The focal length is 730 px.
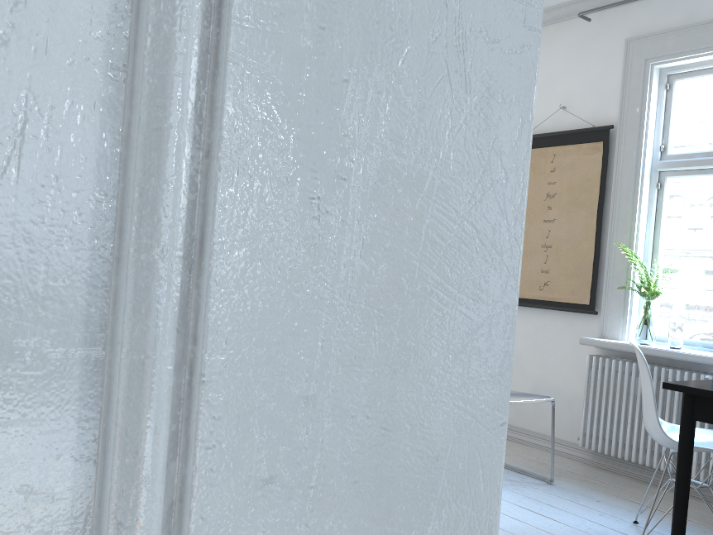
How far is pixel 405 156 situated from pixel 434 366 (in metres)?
0.07

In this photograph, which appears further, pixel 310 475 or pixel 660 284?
pixel 660 284

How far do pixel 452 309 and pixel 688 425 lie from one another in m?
2.33

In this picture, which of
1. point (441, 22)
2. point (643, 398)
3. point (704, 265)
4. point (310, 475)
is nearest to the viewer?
point (310, 475)

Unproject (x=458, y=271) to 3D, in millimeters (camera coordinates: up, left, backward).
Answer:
(-1, -34, -243)

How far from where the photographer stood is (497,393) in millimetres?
257

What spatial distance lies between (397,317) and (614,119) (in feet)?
14.8

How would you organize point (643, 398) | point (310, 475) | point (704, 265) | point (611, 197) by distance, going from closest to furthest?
point (310, 475) < point (643, 398) < point (704, 265) < point (611, 197)

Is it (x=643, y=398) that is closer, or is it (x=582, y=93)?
(x=643, y=398)

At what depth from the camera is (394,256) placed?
0.23 metres

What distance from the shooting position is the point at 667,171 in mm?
4187

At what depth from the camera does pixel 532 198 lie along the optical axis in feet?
15.7

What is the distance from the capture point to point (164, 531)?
0.19 metres

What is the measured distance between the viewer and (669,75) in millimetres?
4222

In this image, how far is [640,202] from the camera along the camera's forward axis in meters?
4.20

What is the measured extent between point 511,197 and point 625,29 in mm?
4608

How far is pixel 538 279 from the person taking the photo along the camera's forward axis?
15.5ft

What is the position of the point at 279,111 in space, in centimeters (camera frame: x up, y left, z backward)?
(4, 2, -20)

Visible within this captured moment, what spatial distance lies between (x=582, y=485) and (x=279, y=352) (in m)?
3.97

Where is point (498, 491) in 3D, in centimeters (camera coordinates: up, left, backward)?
(-8, -5, -26)

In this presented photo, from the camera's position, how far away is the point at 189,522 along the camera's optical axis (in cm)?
19

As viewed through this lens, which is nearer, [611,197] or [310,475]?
[310,475]

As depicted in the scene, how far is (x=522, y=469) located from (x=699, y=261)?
1.51 metres
